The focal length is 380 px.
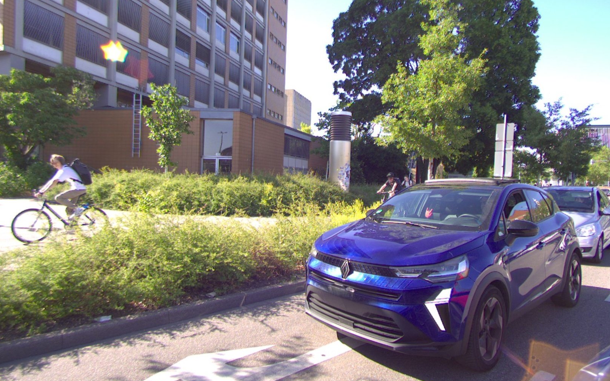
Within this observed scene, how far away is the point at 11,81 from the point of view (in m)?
17.6

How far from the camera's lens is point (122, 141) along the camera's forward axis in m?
22.8

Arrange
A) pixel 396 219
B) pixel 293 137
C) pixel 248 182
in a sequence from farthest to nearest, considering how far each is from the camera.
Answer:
pixel 293 137
pixel 248 182
pixel 396 219

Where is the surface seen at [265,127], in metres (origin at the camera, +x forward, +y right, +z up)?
(24.18, -2.57, 3.96)

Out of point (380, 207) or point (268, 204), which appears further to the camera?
point (268, 204)

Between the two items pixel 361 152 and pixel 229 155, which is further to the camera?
pixel 361 152

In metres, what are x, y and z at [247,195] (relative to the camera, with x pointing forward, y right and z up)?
(13.51, -2.08, -0.19)

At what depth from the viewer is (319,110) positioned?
21.4 metres

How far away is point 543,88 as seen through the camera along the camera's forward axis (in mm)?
27186

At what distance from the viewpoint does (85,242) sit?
15.8ft

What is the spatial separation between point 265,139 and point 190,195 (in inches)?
446

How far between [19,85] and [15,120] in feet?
6.20

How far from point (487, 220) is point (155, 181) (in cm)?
1328

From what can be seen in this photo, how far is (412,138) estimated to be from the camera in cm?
947

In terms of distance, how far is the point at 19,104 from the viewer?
1737 cm

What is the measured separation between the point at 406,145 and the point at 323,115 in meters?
11.7

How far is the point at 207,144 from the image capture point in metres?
22.7

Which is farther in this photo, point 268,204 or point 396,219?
point 268,204

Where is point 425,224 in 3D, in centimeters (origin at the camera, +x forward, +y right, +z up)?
(377, 119, -32)

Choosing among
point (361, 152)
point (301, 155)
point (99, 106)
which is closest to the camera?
point (99, 106)

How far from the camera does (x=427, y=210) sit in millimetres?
4469

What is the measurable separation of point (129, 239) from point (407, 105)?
746 centimetres

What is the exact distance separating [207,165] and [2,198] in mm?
10128
